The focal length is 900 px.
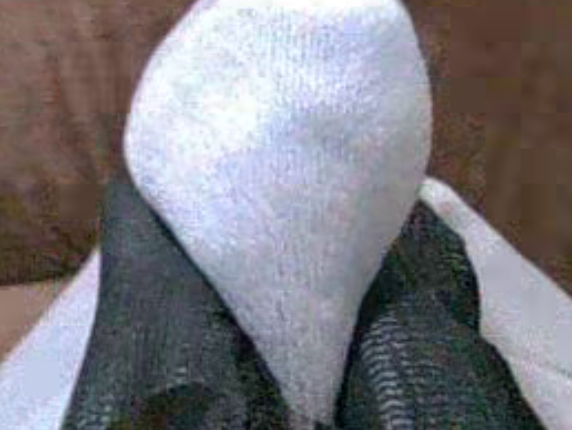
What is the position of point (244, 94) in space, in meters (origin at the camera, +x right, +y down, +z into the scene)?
(-0.003, -0.009, 0.069)

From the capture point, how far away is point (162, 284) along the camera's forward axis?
0.066 meters

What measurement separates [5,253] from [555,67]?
0.479 metres

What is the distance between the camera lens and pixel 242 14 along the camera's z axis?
0.234 feet

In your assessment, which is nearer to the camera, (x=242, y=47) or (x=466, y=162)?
(x=242, y=47)

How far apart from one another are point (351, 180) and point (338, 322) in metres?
0.010

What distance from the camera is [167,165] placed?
2.82 inches

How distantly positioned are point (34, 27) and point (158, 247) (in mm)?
710

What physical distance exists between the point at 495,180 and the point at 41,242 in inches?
15.77

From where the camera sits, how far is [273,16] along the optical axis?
2.76 inches

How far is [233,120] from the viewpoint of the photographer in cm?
6.9

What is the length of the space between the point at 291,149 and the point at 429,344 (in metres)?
0.017

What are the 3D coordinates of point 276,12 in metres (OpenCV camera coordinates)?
(-0.001, -0.016, 0.070)

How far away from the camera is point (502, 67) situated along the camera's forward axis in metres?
0.612

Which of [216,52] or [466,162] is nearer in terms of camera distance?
[216,52]

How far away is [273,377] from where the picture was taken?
0.065m

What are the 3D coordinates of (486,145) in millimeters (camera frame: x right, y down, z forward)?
(132, -47, 613)

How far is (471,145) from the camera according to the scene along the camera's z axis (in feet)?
2.036

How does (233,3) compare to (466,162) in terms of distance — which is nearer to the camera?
(233,3)

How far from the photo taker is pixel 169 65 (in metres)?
0.075
